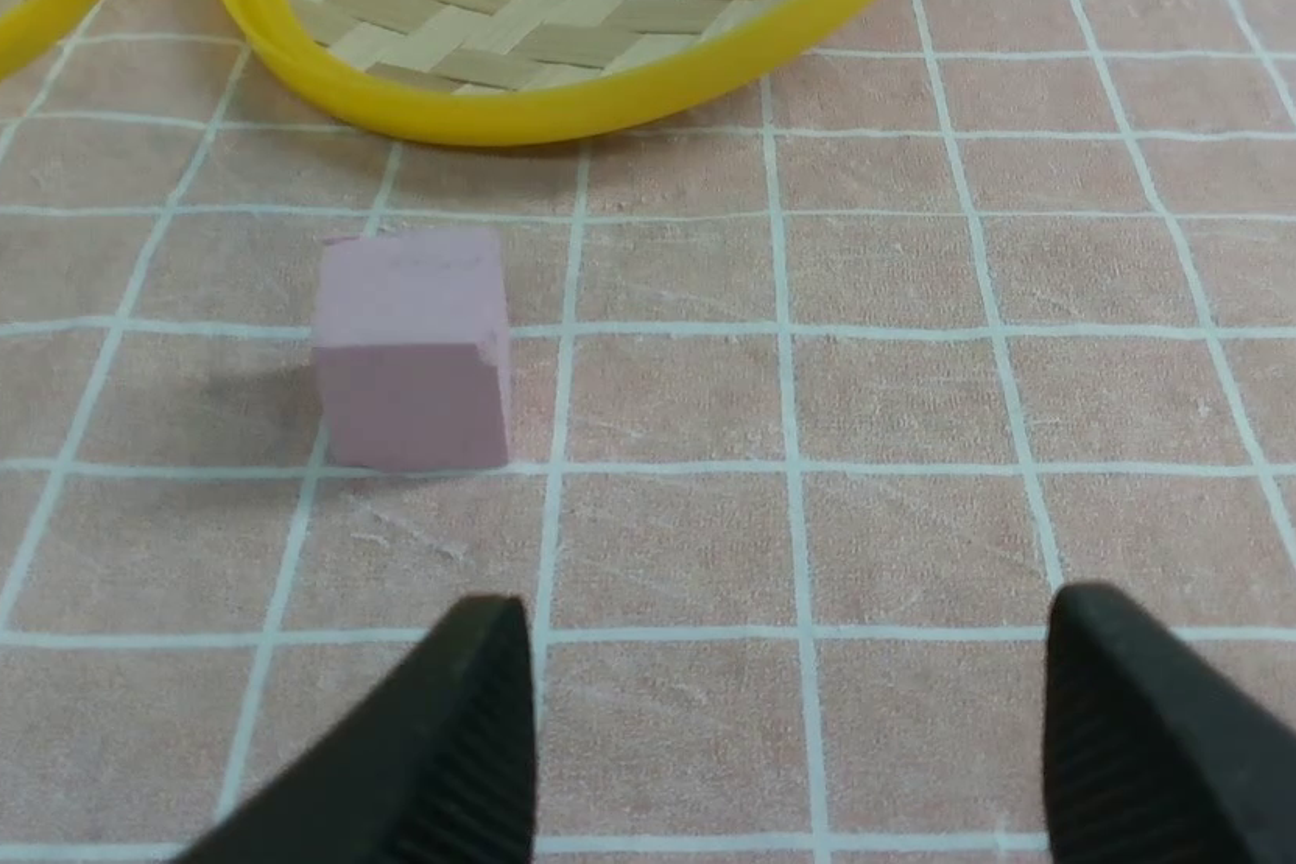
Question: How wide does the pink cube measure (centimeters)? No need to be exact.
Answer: It's about 4cm across.

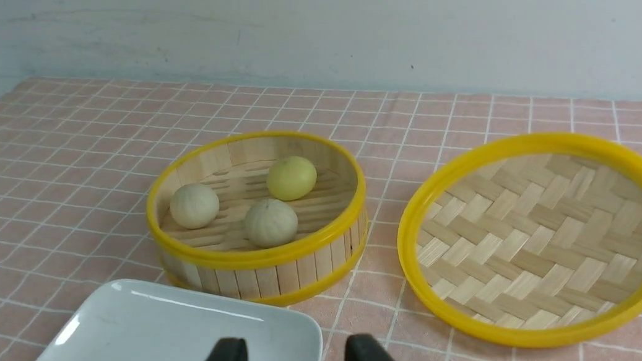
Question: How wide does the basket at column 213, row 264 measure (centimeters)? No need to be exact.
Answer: It's about 21cm across.

